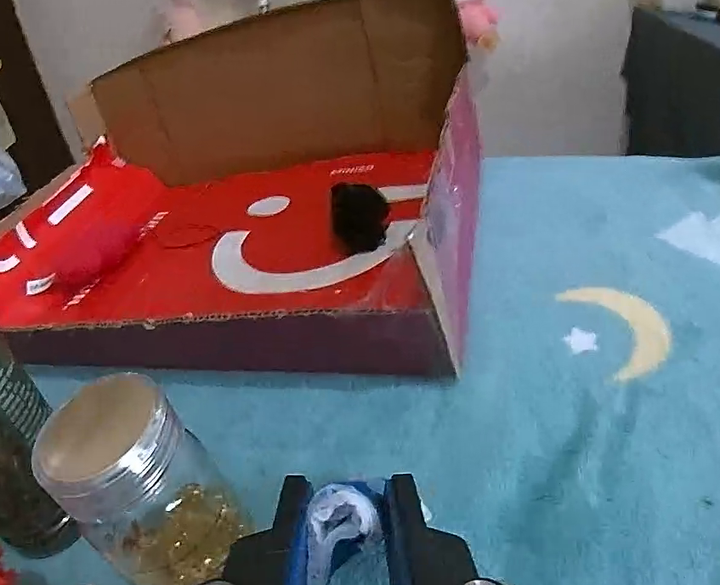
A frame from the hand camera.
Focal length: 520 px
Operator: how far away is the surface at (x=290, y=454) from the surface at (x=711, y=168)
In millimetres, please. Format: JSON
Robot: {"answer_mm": 346}
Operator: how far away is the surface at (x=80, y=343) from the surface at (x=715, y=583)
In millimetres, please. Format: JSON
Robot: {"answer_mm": 295}
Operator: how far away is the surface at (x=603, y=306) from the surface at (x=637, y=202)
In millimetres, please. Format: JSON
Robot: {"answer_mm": 119}
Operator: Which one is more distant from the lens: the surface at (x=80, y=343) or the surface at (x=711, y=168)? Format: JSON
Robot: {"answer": "surface at (x=711, y=168)"}
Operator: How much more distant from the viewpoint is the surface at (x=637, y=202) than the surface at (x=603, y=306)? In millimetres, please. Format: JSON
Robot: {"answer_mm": 75}
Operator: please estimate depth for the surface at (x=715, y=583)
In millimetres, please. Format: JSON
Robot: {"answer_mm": 112}
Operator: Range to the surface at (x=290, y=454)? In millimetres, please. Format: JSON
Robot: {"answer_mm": 194}
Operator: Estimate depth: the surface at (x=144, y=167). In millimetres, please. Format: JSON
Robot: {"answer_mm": 488}
